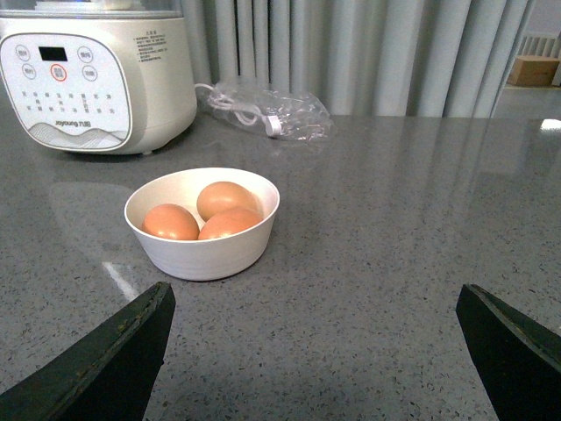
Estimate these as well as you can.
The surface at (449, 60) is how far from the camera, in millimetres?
Close to 623 mm.

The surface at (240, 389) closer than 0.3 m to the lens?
yes

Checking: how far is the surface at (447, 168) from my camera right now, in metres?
The surface at (447, 168) sits about 0.454 m away.

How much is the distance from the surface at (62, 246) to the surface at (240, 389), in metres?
It's about 0.212 m.

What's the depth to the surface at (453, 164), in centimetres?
The depth is 46.6 cm.

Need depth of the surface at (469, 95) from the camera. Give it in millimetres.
Maybe 655 mm.

